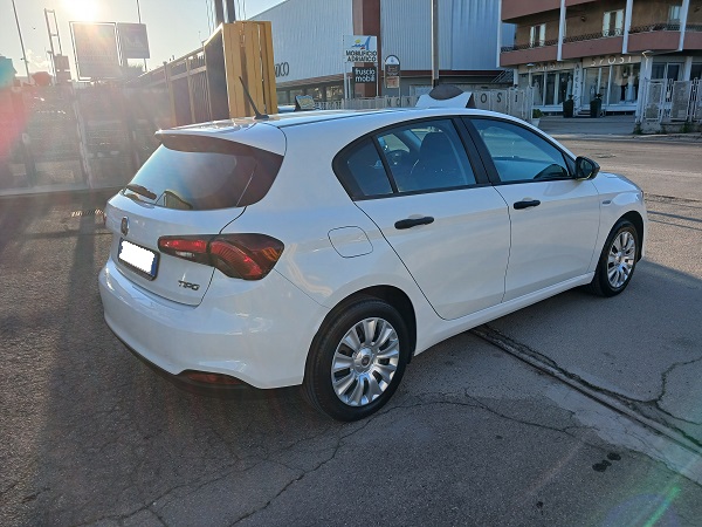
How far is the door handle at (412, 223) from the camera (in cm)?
265.9
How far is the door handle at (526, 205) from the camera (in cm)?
324.8
